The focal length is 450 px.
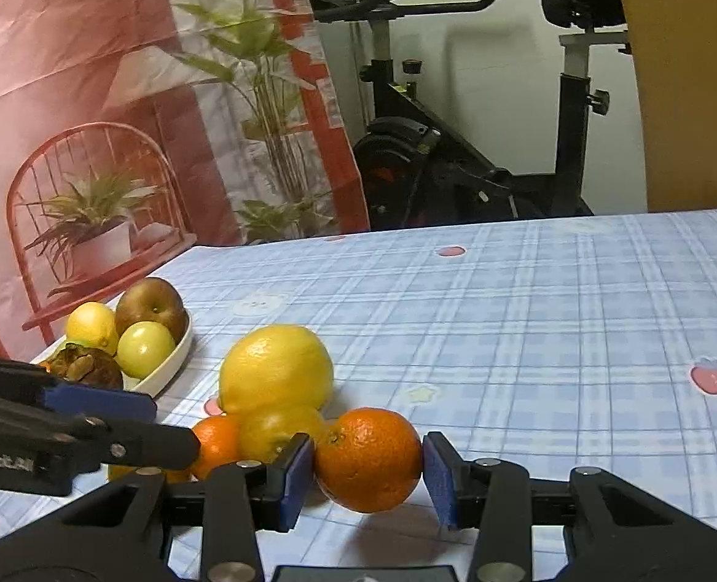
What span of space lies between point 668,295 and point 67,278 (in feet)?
3.434

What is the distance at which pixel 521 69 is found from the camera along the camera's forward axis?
115.9cm

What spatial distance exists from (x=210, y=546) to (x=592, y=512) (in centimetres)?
6.4

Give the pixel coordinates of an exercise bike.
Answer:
(461,158)

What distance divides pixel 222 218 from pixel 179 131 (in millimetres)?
243

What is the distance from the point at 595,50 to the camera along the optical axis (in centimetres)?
95.8

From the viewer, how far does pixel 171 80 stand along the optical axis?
0.935m

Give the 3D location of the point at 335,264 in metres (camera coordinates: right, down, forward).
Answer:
(-0.024, -0.027, 0.473)

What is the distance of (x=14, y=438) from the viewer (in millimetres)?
100

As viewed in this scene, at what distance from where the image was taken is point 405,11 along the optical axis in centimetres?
114.0

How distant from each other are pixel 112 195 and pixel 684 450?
1060 millimetres

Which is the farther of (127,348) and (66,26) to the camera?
(66,26)

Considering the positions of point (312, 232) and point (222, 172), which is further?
point (312, 232)

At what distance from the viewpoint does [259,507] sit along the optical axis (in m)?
0.088

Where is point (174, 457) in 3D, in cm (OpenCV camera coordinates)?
(-7.4, 6.5, 16.5)

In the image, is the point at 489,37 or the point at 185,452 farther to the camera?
the point at 489,37

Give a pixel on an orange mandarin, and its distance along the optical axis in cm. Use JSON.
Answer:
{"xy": [368, 459], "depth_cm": 12.6}

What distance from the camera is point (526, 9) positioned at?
1.046 m

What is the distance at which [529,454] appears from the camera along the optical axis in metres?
0.191
